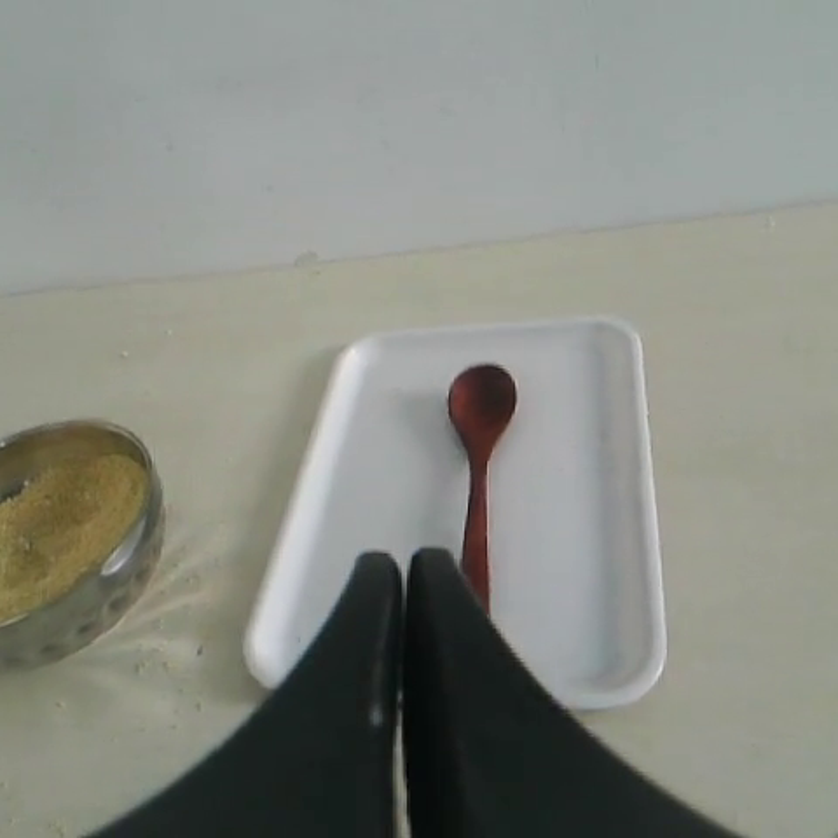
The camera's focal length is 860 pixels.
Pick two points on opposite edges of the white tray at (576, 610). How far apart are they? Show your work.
Physical size ≈ 19.5 cm
Edge pixels: (287, 514), (655, 514)
Apparent size = 655 − 287 = 368 px
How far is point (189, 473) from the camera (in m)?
0.529
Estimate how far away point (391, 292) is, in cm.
63.7
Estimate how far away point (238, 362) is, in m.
0.608
